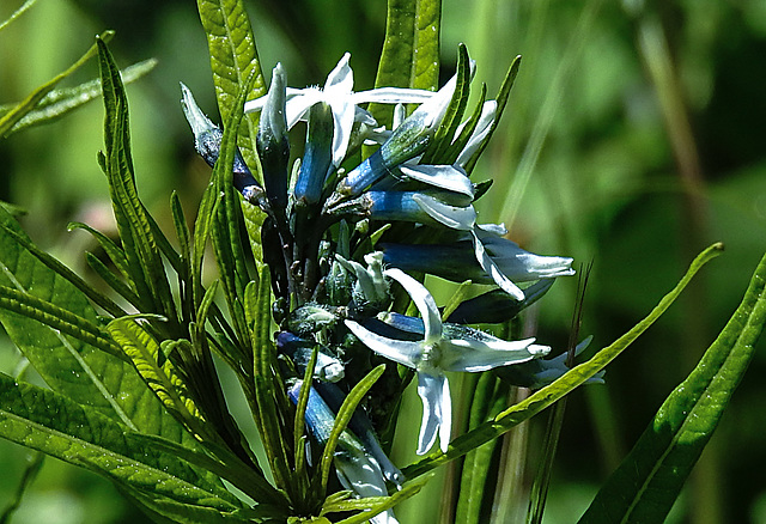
Q1. wondering how long the blue flower bud near (274,141) is
A1. 1.3cm

Q2. Judging by the image, how wide do you think the flower cluster near (383,251) is?
A2. 3.6cm

Q3. Roughly how far is the flower cluster near (383,251) from the blue flower bud near (274,141) in the actual scene?
A3. 1.4cm

Q4. In the real world, how wide is the blue flower bud near (274,141)?
A4. 0.3cm

